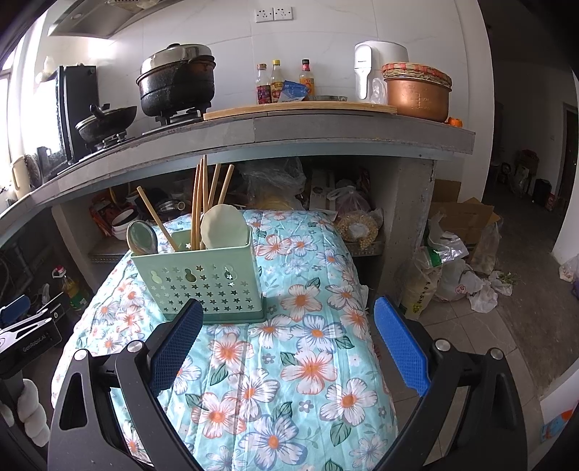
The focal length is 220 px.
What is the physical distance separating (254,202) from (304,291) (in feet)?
1.583

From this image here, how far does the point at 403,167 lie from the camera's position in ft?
1.759

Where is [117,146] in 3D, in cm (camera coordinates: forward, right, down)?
(45.4, -48.0, -26.2)

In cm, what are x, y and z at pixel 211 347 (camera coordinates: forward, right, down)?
(29.3, -11.4, 16.3)

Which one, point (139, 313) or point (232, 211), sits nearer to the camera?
point (232, 211)

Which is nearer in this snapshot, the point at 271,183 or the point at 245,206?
the point at 271,183

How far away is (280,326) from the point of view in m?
0.320

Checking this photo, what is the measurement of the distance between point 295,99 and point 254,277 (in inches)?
30.92

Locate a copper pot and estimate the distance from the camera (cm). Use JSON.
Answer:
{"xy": [416, 92], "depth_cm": 40.4}

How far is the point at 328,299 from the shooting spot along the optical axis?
354 mm

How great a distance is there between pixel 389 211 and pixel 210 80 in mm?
738

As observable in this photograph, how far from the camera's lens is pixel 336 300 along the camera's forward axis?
1.152 ft

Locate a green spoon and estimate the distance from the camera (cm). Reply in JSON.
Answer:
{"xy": [142, 237], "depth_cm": 30.1}

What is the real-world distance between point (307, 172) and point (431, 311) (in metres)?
0.865

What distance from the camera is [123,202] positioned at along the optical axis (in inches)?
39.54

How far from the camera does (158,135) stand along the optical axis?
443 mm

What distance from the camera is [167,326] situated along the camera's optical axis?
0.079 m

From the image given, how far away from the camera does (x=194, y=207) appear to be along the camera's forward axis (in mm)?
312

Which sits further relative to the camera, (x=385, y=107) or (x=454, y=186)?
(x=454, y=186)
